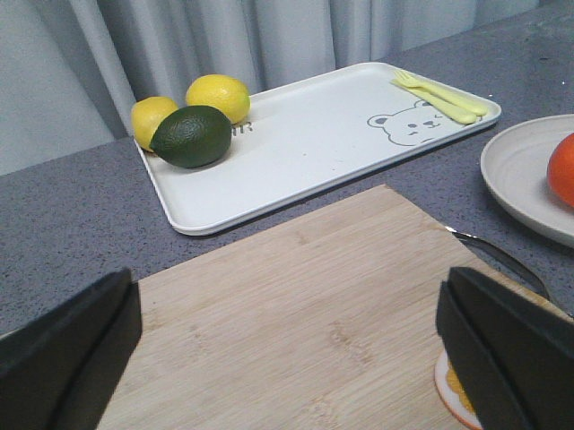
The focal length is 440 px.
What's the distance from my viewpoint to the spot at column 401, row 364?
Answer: 9.5 inches
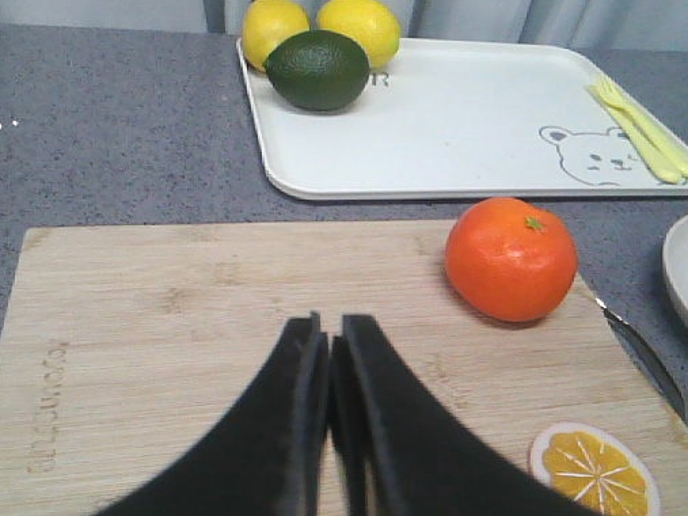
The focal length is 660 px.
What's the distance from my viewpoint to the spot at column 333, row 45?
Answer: 20.2 inches
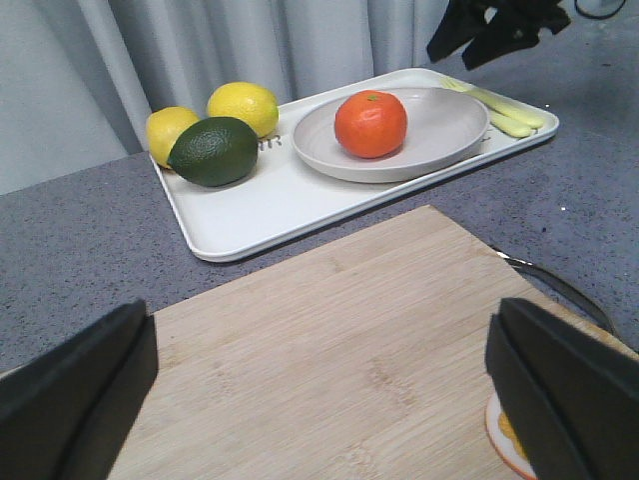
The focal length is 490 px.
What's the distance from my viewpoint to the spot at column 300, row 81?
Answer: 27.1 inches
